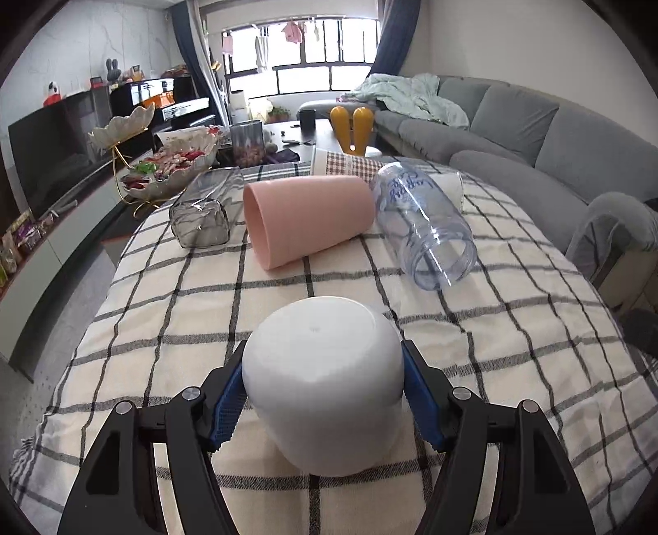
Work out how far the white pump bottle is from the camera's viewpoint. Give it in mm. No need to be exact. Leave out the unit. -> No white pump bottle visible.
